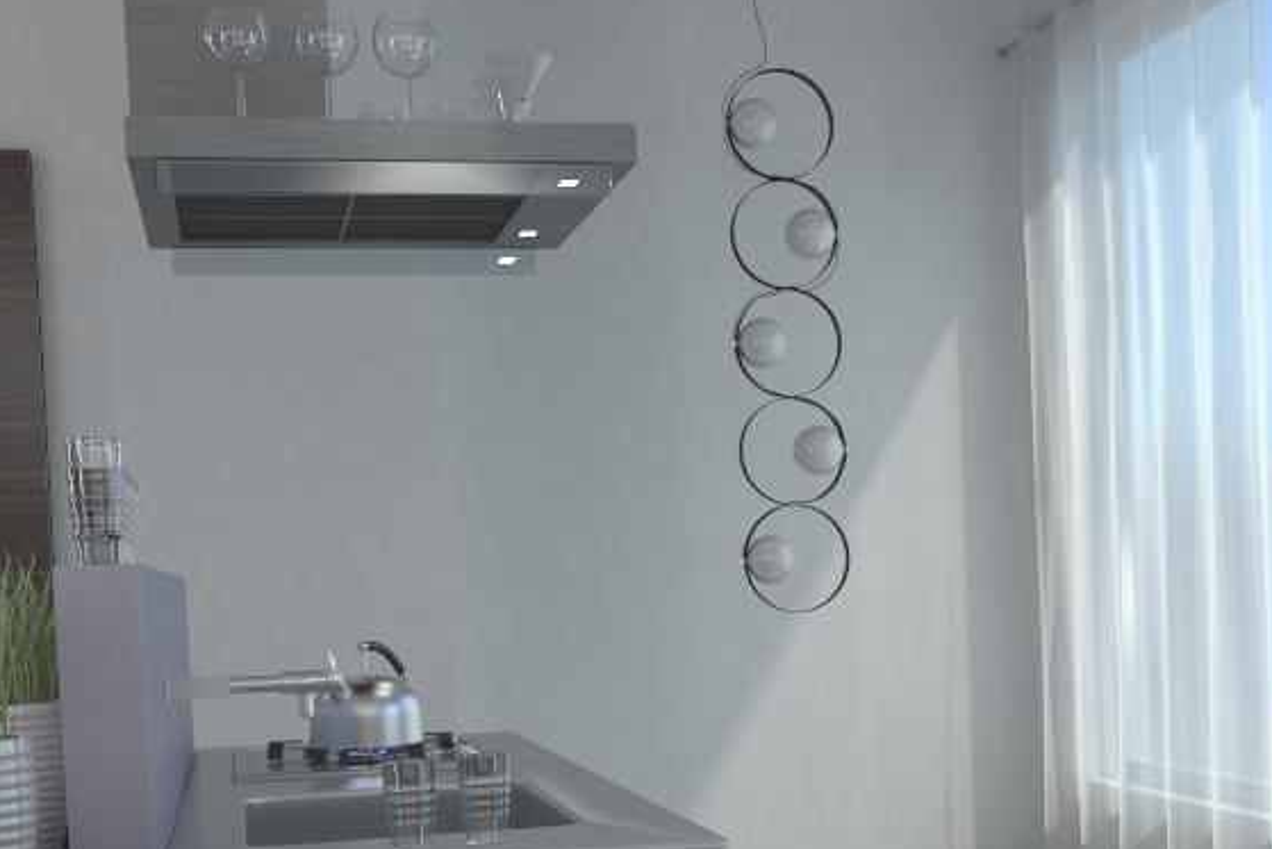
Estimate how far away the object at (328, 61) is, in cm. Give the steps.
Edge pixels: (309, 13), (330, 118)
Physical size ≈ 19.9 cm
Size in the image = sqrt((330 - 309)^2 + (118 - 13)^2) = 107 px
Focal length ≈ 2020 px
Depth = focal length * physical size / size in the image = 2020 * 19.9 / 107 = 375.7 cm
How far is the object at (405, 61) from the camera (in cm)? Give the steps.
Edge pixels: (408, 18), (408, 121)
Physical size ≈ 19.2 cm
Size in the image = 121 - 18 = 103 px
Depth = focal length * physical size / size in the image = 2020 * 19.2 / 103 = 376.5 cm
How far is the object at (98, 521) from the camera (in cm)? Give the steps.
Edge pixels: (102, 468), (102, 563)
Physical size ≈ 11.9 cm
Size in the image = 563 - 468 = 95 px
Depth = focal length * physical size / size in the image = 2020 * 11.9 / 95 = 253.0 cm
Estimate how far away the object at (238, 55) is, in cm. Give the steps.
Edge pixels: (241, 7), (241, 118)
Physical size ≈ 20.3 cm
Size in the image = 118 - 7 = 111 px
Depth = focal length * physical size / size in the image = 2020 * 20.3 / 111 = 369.4 cm
